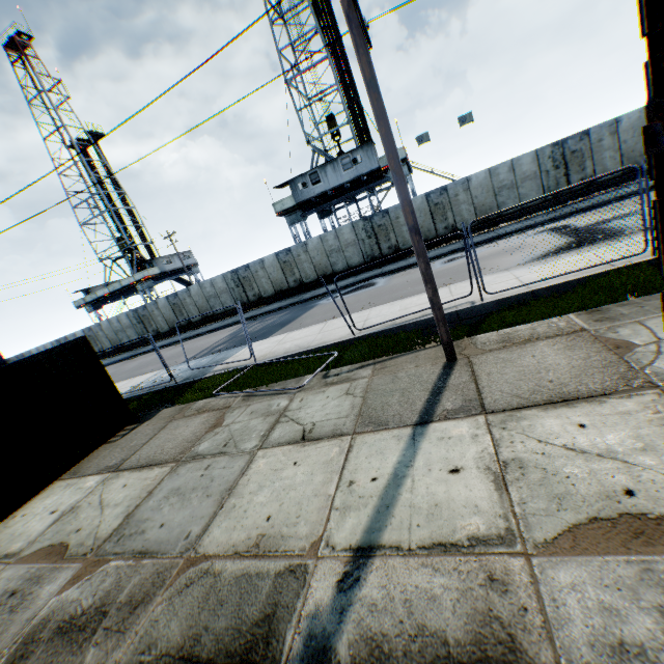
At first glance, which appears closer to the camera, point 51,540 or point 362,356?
point 51,540

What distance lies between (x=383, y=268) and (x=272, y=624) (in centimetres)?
2010

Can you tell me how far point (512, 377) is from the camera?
538 centimetres

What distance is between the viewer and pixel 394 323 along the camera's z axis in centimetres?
1016

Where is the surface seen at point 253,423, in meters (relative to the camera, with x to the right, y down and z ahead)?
(-1.71, 2.00, 7.23)

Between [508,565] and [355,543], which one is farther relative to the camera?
[355,543]

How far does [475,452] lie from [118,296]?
48768mm

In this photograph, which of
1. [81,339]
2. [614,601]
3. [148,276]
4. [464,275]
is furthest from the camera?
[148,276]

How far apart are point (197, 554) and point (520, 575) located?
3.73 m

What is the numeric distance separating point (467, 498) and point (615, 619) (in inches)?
55.6

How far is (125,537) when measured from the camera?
5148 mm

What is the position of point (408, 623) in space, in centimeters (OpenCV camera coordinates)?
(63, 240, 273)

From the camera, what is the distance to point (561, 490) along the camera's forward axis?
10.9ft

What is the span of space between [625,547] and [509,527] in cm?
83

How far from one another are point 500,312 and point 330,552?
22.8ft

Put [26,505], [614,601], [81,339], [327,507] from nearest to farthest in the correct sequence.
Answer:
[614,601] < [327,507] < [26,505] < [81,339]

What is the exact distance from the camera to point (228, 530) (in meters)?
4.48

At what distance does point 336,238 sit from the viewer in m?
22.8

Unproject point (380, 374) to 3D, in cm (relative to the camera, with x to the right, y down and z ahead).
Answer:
(105, 92, 725)

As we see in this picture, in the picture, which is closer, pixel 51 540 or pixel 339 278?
pixel 51 540

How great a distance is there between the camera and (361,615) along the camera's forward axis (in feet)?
9.55

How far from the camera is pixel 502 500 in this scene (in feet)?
11.3

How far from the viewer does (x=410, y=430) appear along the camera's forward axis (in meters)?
5.07
